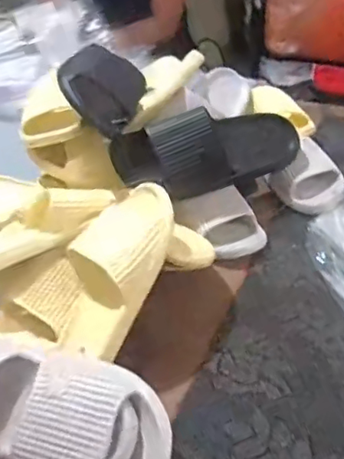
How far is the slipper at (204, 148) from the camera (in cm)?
81.3
